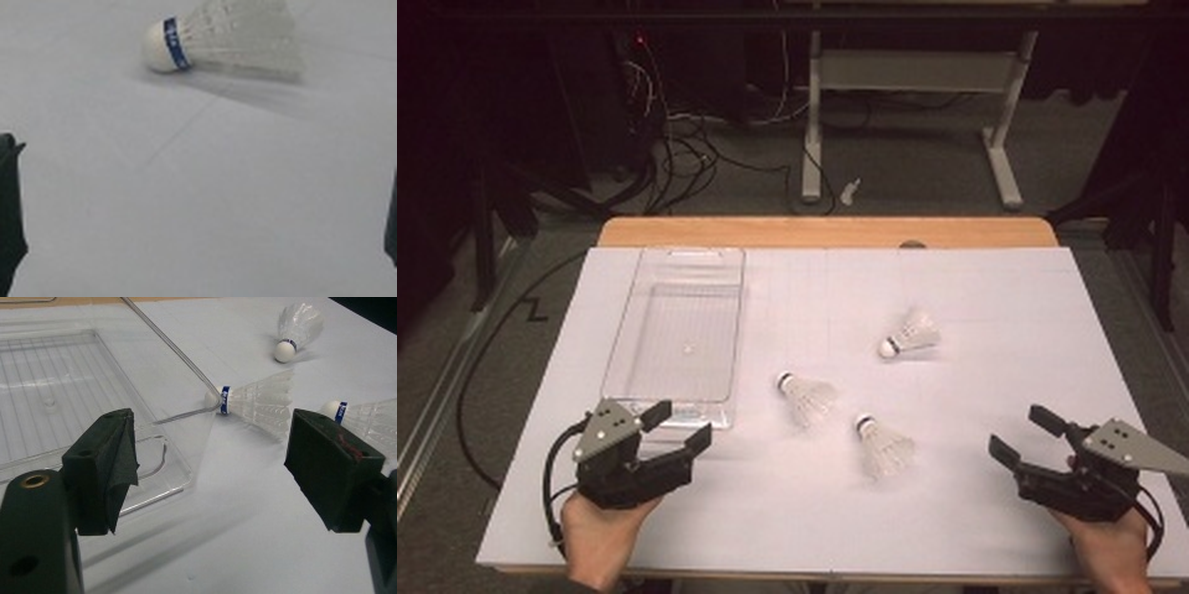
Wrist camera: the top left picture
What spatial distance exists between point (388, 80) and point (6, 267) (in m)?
0.227

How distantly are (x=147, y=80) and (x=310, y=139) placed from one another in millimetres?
93

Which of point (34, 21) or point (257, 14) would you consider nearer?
point (257, 14)

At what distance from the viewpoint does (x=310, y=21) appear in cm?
33.0

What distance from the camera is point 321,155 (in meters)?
0.230

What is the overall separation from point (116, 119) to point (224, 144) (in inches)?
2.15

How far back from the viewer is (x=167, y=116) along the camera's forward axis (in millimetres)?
259

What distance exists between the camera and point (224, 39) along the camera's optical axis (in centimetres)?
26.6

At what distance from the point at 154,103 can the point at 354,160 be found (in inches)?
3.81

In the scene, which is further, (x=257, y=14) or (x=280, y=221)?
(x=257, y=14)

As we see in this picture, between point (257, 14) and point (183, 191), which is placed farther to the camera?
point (257, 14)

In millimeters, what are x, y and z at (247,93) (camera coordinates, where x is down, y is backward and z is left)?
(-26, -271, -23)

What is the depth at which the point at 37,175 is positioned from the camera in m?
0.229

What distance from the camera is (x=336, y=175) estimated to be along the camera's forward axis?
0.721 feet

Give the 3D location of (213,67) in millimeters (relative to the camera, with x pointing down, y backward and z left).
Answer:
(-42, -293, -7)

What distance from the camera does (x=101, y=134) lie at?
25.0 centimetres

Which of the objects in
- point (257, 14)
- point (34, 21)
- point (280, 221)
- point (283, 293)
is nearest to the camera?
point (283, 293)

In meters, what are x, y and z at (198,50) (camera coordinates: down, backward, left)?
(-0.048, -0.273, 0.001)

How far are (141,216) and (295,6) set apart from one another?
0.198 meters

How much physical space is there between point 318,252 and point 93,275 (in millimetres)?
76

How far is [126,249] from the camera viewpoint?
0.636 feet

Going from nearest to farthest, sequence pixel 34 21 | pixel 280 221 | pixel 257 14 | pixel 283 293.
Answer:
pixel 283 293 → pixel 280 221 → pixel 257 14 → pixel 34 21

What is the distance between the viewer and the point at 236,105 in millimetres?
262
